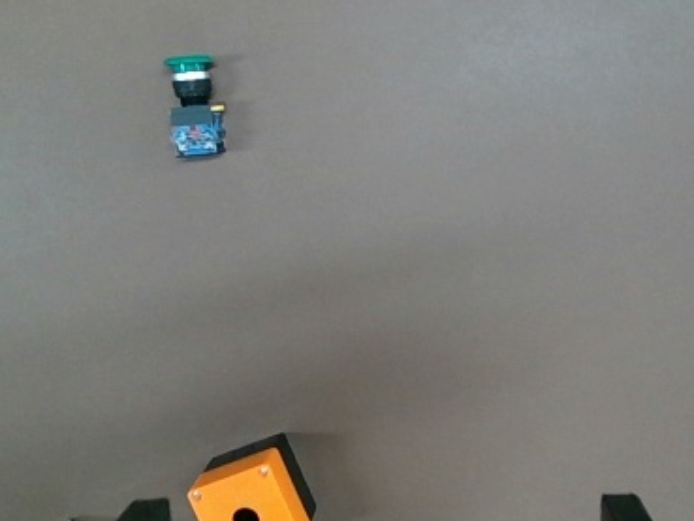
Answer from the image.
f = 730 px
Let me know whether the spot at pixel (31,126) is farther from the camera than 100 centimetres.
no
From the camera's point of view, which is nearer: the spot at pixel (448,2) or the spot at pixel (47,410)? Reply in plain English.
Between the spot at pixel (448,2) and the spot at pixel (47,410), the one closer to the camera is the spot at pixel (448,2).
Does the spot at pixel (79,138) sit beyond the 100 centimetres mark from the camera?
no
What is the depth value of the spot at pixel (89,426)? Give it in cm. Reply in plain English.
The picture puts the spot at pixel (89,426) at a depth of 67 centimetres.
